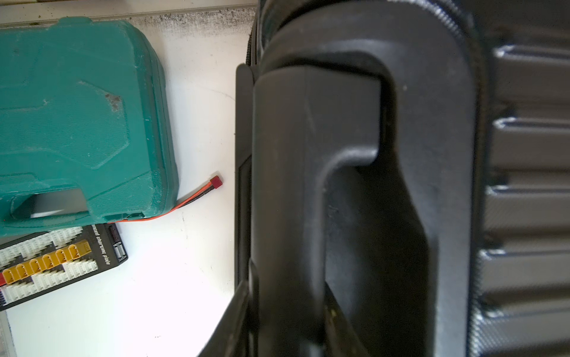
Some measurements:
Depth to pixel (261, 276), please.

About 0.069m.

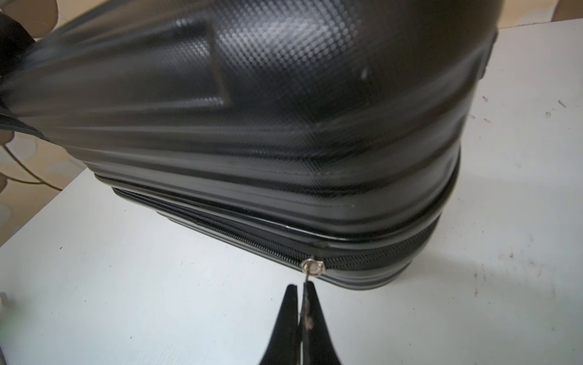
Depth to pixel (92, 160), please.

About 0.179m.

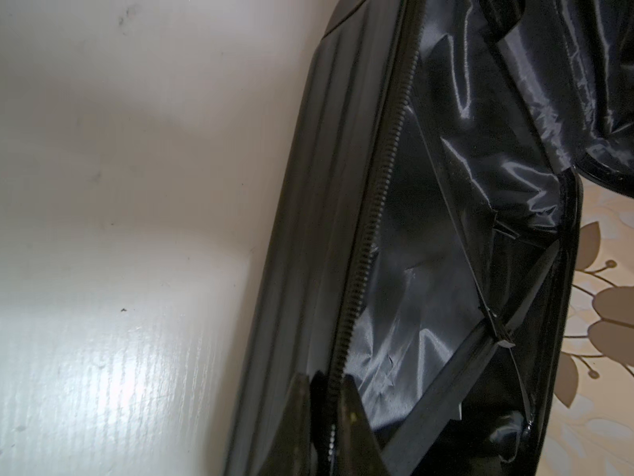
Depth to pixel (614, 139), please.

About 0.220m.

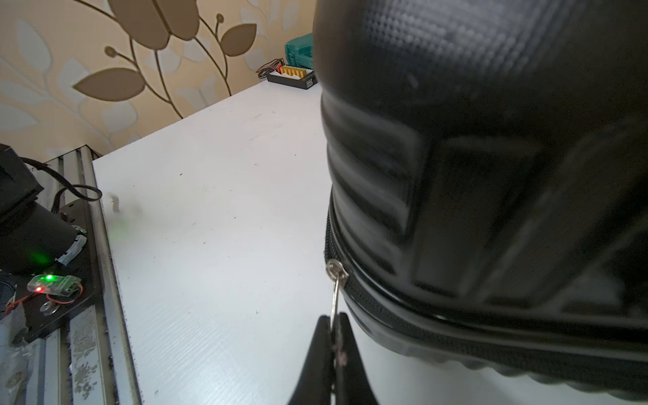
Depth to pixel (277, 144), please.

About 0.402m.

